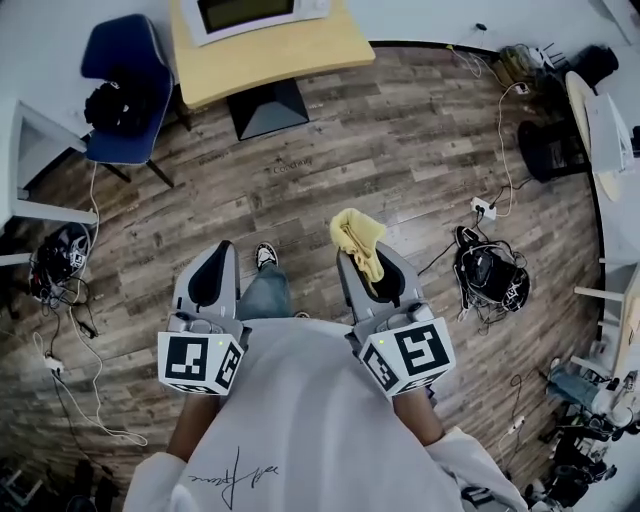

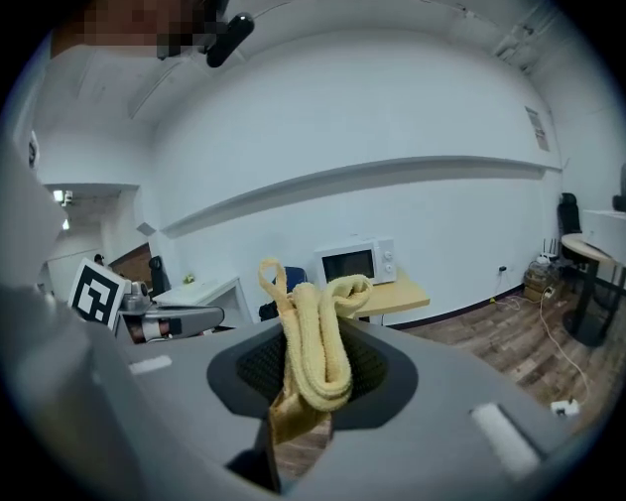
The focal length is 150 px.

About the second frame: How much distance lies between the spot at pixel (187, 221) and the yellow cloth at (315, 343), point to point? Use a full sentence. The Euclidean distance from the spot at pixel (187, 221) to the yellow cloth at (315, 343) measures 213.8 cm.
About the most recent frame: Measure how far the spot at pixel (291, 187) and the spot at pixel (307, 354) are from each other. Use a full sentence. The straight-line distance between the spot at pixel (291, 187) and the spot at pixel (307, 354) is 128.5 cm.
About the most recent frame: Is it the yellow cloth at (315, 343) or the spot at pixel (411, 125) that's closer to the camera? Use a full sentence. Checking the yellow cloth at (315, 343) against the spot at pixel (411, 125), the one with less depth is the yellow cloth at (315, 343).
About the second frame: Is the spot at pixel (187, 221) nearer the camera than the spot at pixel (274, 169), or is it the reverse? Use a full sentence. Of the spot at pixel (187, 221) and the spot at pixel (274, 169), the lower depth value goes to the spot at pixel (274, 169).
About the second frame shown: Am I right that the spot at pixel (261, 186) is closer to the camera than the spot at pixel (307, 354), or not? No.
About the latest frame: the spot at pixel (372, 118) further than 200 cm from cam No.
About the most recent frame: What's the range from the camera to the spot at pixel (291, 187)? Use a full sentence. The camera sees the spot at pixel (291, 187) at a depth of 120.3 cm.
